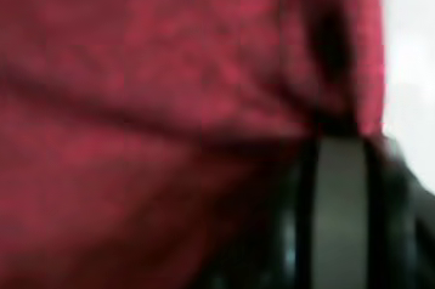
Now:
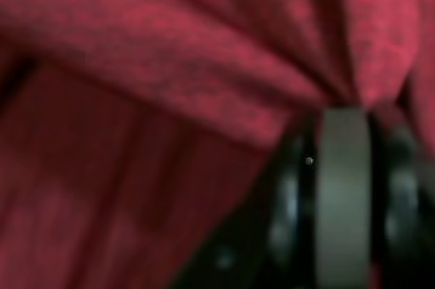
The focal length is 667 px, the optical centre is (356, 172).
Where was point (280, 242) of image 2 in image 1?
on the gripper
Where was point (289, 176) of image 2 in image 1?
on the gripper
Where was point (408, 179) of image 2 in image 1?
on the gripper
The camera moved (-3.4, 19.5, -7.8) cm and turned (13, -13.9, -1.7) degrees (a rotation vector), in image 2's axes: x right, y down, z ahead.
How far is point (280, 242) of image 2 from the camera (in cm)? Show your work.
Same point in image 1: it moves with the camera, so can't triangulate
Depth ≈ 8.7 cm
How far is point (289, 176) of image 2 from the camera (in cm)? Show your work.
Same point in image 1: it moves with the camera, so can't triangulate
Depth ≈ 9.6 cm
